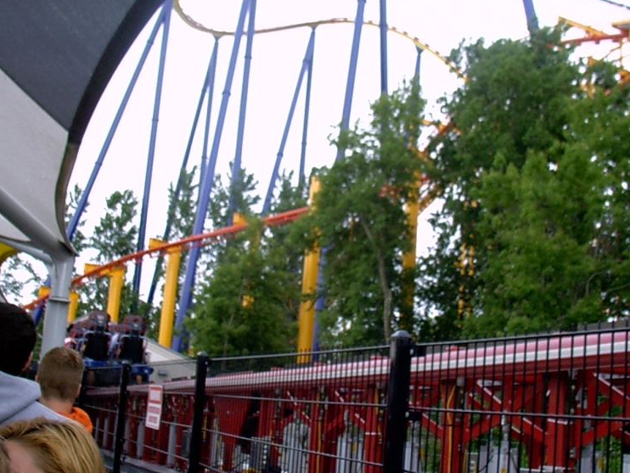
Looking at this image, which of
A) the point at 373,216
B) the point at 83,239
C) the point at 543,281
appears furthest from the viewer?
the point at 83,239

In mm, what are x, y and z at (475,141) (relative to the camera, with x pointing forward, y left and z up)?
(24584, -4596, 2714)

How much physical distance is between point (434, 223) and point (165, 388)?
21.8 meters

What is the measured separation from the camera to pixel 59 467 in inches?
65.9

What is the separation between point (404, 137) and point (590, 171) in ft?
29.0

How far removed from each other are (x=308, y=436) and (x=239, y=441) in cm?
66

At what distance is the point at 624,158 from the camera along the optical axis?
18.3 meters

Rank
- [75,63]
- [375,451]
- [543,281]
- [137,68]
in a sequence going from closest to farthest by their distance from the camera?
[375,451]
[75,63]
[543,281]
[137,68]

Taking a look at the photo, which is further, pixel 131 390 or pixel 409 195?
pixel 409 195

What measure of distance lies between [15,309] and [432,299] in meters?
23.8

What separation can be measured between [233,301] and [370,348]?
2368cm

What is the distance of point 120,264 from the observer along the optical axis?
3268cm

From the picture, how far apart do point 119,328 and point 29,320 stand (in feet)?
48.9

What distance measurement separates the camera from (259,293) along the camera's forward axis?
1049 inches

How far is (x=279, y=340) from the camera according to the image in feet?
89.8

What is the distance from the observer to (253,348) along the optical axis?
86.6 ft

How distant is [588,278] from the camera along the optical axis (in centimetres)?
1689

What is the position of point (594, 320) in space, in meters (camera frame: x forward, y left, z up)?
(15.83, -5.16, -1.55)

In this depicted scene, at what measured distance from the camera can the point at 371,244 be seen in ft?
80.6

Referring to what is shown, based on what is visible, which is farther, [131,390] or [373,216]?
[373,216]

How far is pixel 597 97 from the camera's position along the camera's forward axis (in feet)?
61.6

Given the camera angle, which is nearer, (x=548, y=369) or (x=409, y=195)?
(x=548, y=369)

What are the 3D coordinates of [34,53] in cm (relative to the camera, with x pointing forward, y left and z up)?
(397, 129, 84)
